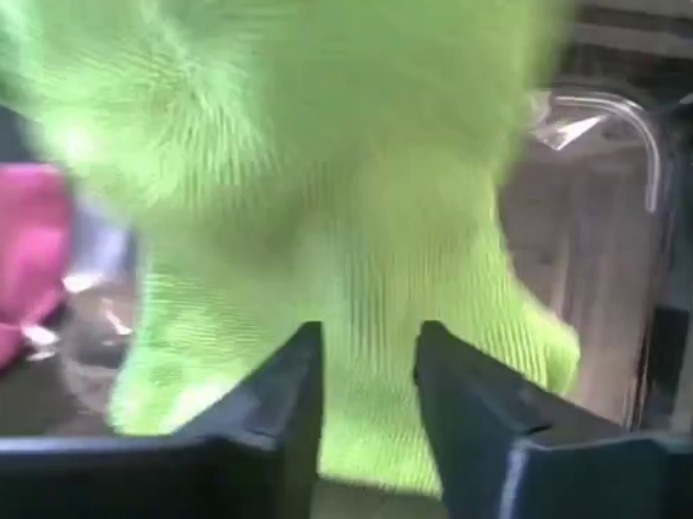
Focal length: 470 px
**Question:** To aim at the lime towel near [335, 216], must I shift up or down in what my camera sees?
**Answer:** Up

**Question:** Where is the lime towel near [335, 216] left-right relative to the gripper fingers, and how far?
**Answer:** Left 0.3 inches

